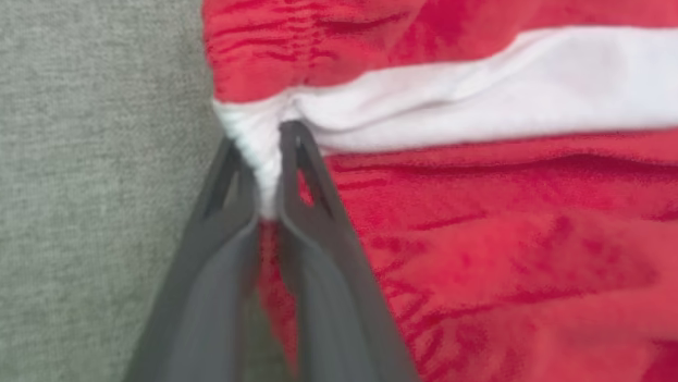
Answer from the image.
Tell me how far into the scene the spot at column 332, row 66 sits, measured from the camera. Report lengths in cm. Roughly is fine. 9 centimeters.
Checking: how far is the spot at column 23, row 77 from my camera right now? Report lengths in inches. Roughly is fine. 4 inches.
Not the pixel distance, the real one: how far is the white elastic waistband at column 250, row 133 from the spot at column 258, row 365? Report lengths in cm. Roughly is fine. 4 centimeters.
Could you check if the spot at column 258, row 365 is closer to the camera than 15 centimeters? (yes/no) Yes.
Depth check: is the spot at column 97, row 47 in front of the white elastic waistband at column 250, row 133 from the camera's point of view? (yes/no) No.
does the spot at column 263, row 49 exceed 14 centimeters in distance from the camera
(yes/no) No.
